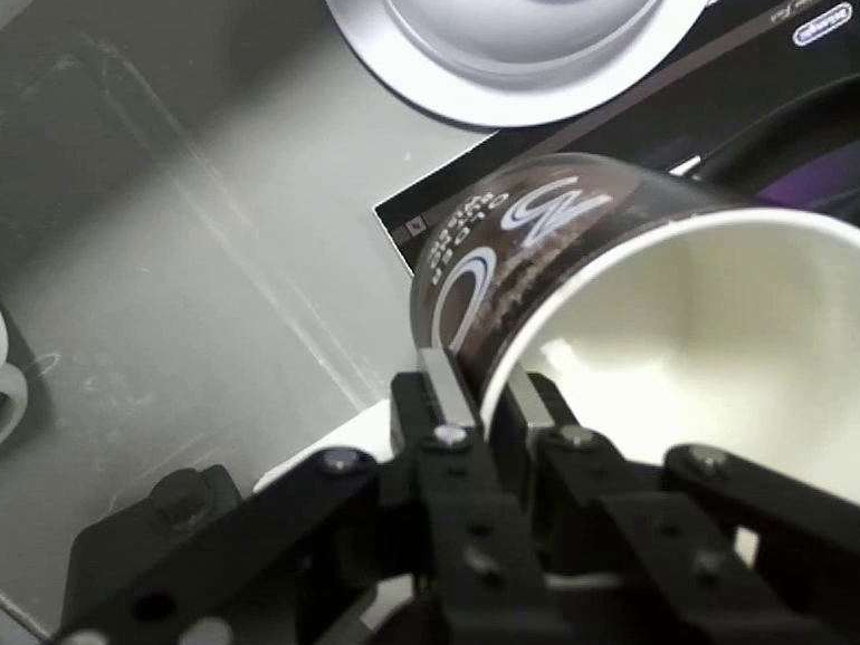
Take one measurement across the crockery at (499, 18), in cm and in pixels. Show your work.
True size ≈ 14.4 cm
Opposite edges: (334, 18), (696, 18)
Size in pixels = 696 - 334 = 362 px
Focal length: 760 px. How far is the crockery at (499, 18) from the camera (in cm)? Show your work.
Distance = focal length * true size / size in pixels = 760 * 14.4 / 362 = 30.2 cm
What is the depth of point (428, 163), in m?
0.33
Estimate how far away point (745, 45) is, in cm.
31.1
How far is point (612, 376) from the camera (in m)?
0.23
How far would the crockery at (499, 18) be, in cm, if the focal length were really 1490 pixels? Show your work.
Distance = focal length * true size / size in pixels = 1490 * 14.4 / 362 = 59.3 cm
